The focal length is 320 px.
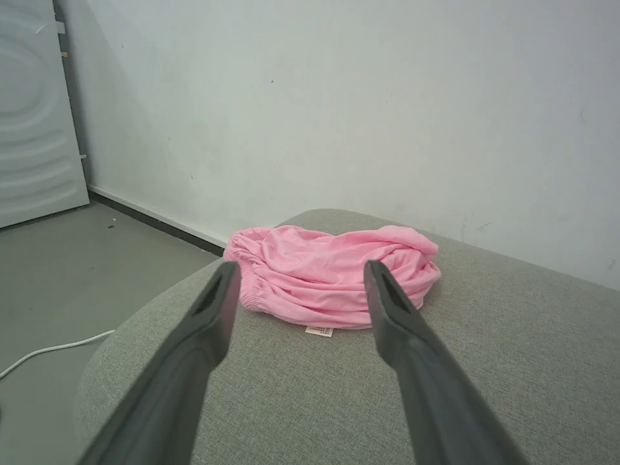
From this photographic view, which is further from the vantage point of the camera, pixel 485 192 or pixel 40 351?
pixel 40 351

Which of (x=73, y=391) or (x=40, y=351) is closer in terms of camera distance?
(x=73, y=391)

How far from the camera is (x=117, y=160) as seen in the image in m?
1.262

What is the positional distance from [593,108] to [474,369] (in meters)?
0.500

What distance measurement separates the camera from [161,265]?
1.047 metres

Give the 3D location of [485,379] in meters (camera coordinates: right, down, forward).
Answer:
(0.150, 0.126, 0.269)

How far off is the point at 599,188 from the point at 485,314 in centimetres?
39.7

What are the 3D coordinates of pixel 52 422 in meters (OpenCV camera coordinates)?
(-0.470, 0.348, 0.568)

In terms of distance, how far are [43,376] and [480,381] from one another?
0.818 metres

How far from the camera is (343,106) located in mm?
706

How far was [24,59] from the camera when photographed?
101.7 cm

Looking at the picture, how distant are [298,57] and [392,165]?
331 mm

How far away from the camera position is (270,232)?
41.1 cm

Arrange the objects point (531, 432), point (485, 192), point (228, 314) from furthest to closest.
point (485, 192), point (531, 432), point (228, 314)

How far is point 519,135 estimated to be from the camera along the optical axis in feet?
1.830

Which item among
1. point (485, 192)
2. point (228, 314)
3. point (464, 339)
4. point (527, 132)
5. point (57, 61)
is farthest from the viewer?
point (57, 61)

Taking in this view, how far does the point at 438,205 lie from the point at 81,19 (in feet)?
4.311

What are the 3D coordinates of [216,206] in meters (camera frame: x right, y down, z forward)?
(-0.316, -0.085, 1.065)

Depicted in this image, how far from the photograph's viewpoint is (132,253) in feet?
3.608

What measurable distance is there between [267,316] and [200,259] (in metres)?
0.823

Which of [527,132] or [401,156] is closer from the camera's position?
[527,132]

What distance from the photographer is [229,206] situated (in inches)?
40.44

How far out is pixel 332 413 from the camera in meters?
0.251
